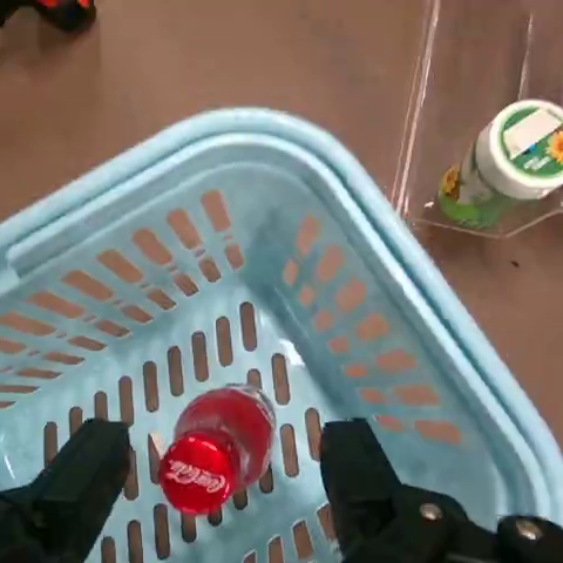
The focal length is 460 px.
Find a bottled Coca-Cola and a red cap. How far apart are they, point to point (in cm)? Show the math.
Bottled Coca-Cola: at (218, 454), depth ≈ 15.8 cm
Red cap: at (199, 468), depth ≈ 15.6 cm
Difference across the image ≈ 0.8 cm
Depth difference = 15.8 - 15.6 = 0.2 cm
Distance = sqrt(difference across the image^2 + depth difference^2) = sqrt(0.8^2 + 0.2^2) = 0.8 cm
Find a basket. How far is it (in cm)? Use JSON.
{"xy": [233, 251], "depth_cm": 30.0}
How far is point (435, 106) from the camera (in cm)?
38.3
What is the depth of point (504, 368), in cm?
16.7
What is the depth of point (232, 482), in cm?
15.8
